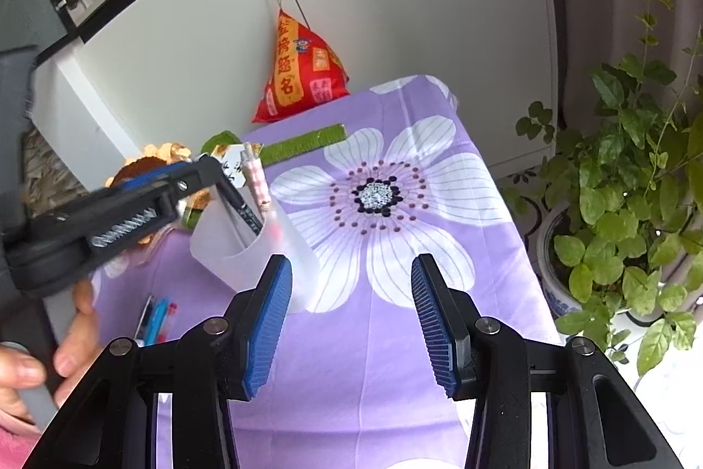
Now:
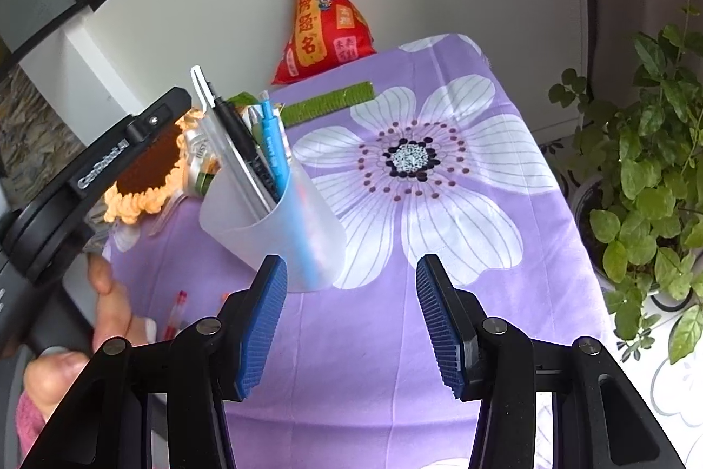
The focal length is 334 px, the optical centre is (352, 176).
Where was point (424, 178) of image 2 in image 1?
[388, 214]
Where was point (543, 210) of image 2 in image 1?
[494, 240]
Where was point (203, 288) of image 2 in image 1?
[187, 312]
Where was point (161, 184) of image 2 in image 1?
hidden
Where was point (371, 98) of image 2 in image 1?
[342, 139]
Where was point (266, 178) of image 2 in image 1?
[247, 212]
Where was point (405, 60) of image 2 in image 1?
[375, 102]
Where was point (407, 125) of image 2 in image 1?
[374, 164]
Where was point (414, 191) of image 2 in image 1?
[378, 225]
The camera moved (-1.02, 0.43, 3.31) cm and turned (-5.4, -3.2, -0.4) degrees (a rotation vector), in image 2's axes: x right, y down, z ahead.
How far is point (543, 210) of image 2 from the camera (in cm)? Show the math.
Match in image 1: (494, 240)
Lens distortion: too large to triangulate
Depth: about 21.1 cm
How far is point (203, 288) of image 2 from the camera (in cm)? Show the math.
Match in image 1: (187, 312)
Lens distortion: too large to triangulate
Depth: about 28.6 cm
